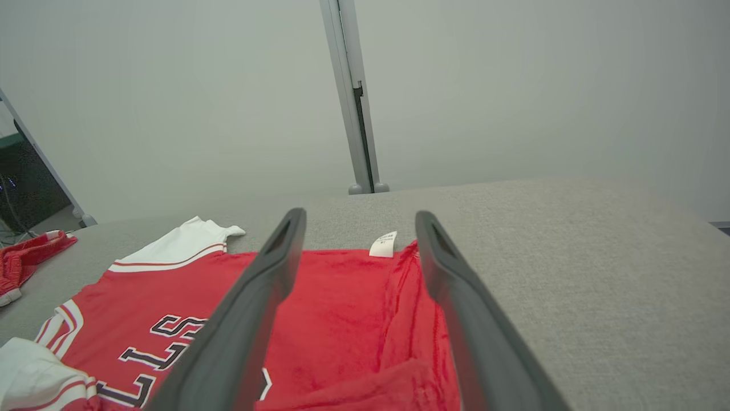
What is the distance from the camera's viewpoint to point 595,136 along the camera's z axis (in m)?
0.621

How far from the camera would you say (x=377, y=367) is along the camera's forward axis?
0.200 meters

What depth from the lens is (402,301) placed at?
231 millimetres

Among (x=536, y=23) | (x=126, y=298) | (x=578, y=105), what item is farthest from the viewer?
(x=578, y=105)

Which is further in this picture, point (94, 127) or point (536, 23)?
point (94, 127)

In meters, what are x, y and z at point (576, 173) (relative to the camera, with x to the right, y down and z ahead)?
(0.523, -0.070, 0.667)

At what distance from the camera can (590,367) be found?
18.0cm

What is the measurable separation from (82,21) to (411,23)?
78.3 cm

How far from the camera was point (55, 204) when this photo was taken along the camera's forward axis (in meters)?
1.578

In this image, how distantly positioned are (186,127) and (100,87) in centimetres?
25.0

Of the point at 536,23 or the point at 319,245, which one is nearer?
the point at 319,245

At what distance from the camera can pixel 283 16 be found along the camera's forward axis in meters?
0.584

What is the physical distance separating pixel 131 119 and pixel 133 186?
0.759ft

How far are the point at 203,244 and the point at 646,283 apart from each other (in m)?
0.485

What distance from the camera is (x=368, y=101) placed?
653mm

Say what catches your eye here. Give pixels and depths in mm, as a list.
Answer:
- jersey (342, 319): 240 mm

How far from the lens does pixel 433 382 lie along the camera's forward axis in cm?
17.1

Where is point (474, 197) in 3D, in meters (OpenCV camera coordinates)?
(0.160, -0.007, 0.396)
